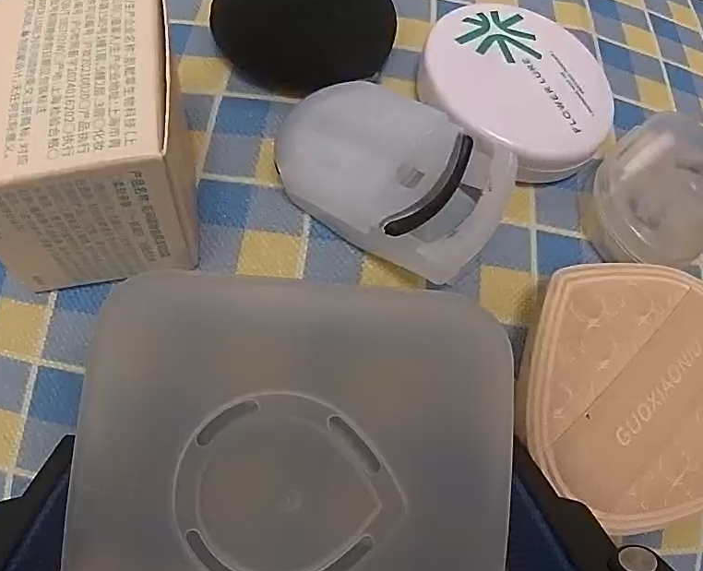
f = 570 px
Estimate how far from the lens the spot at column 21, row 363 is. Answer: I'd estimate 12.0 centimetres.
Estimate how far from the lens the spot at column 351, row 246 is. Answer: I'd say 13.9 centimetres.
Based on this photo, what's the distance between the spot at column 508, row 497 and the spot at column 351, row 246? Answer: Roughly 7.1 centimetres.
Give me the depth of the spot at column 13, row 219. Answer: Around 9.1 centimetres.
Who's farther from the camera here, the spot at column 125, row 266 or the spot at column 16, row 196? Answer: It would be the spot at column 125, row 266.
please estimate depth for the spot at column 508, row 497 Answer: 9.4 centimetres, roughly.
